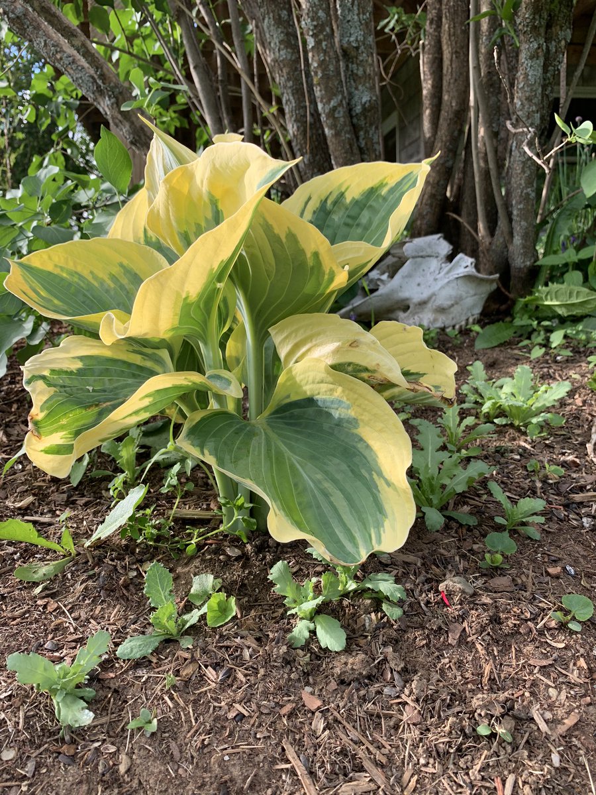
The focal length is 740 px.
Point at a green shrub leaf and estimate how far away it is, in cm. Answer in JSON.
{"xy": [114, 160], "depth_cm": 86.5}
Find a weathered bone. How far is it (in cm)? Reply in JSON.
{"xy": [425, 287], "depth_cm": 138.1}
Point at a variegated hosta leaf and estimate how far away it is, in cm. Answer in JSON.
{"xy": [318, 462], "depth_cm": 65.9}
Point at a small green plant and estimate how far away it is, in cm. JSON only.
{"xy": [330, 592], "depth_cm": 69.4}
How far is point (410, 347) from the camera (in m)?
0.754
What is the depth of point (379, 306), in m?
1.401
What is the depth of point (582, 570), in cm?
76.3
